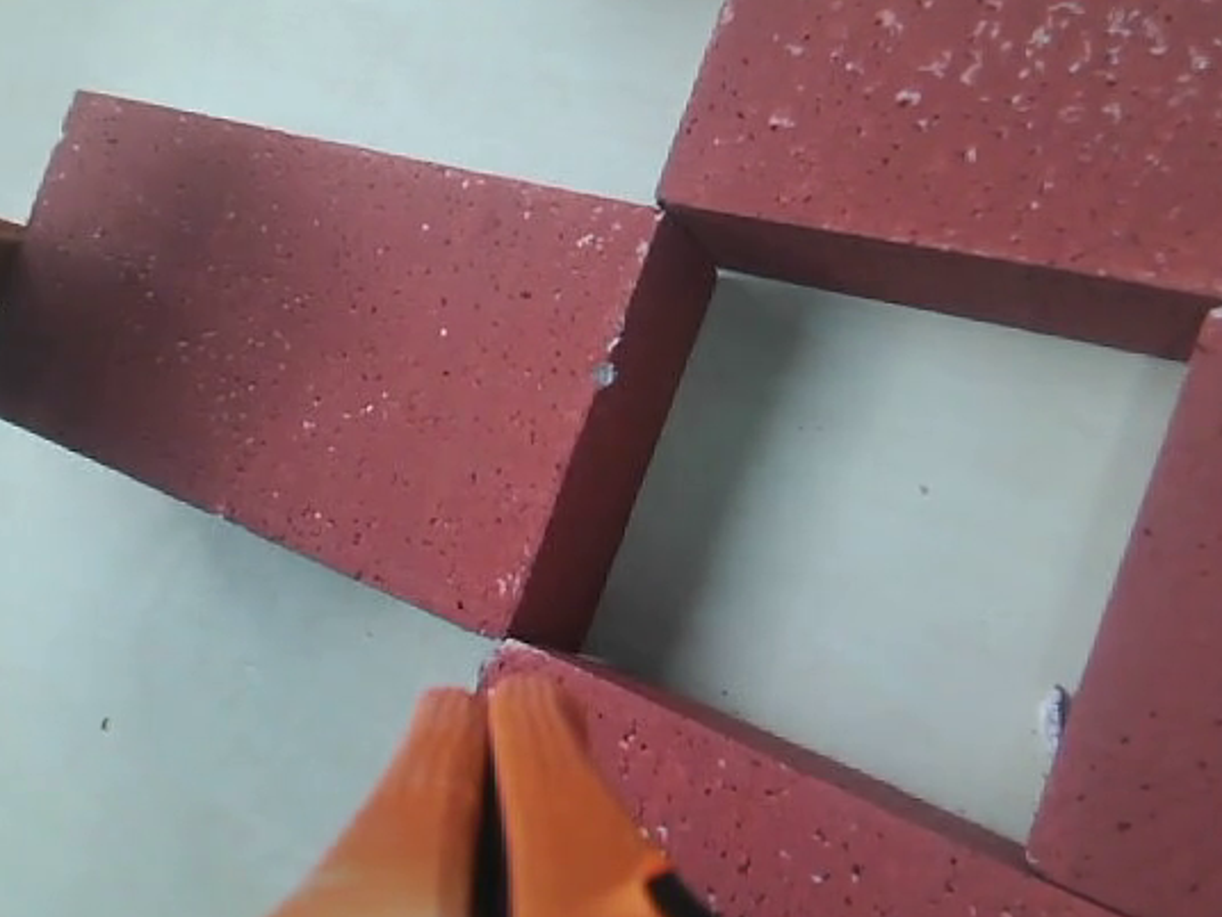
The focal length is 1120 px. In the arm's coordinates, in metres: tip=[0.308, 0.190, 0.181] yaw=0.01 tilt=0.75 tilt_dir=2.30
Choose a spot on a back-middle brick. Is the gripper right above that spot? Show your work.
Back-middle brick: at (867, 886)
Spot straight below the gripper: (879, 723)
Error right in the picture ≈ 0.006 m
Error up in the picture ≈ -0.031 m
Picture right, in the arm's axes = (cos(yaw), sin(yaw)) = (cos(0.01), sin(0.01)) = (1.000, 0.010)
Picture up, in the arm's axes = (-sin(yaw), cos(yaw)) = (-0.010, 1.000)
Move = error right · picture right + error up · picture up = 0.006 · (1.000, 0.010) + (-0.031) · (-0.010, 1.000) = (0.006, -0.031) m
New position = tip + move = (0.308, 0.190) + (0.006, -0.031) = (0.314, 0.159) m
Length of the move = √(0.006² + (-0.031)²) = 0.032 m
Lined up (within 0.02 m)? 0.032 ≥ 0.02, so no
